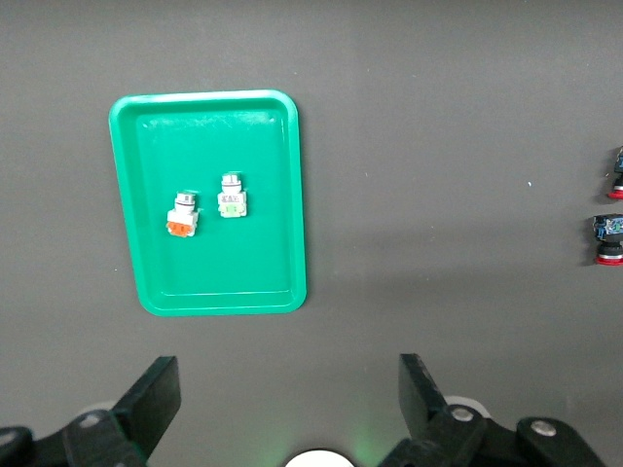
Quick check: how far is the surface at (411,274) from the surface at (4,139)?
about 65 cm
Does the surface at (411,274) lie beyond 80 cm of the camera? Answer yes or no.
no
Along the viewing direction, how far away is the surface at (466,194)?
about 57 cm
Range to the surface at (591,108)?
about 54 cm
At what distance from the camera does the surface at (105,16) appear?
about 51 cm
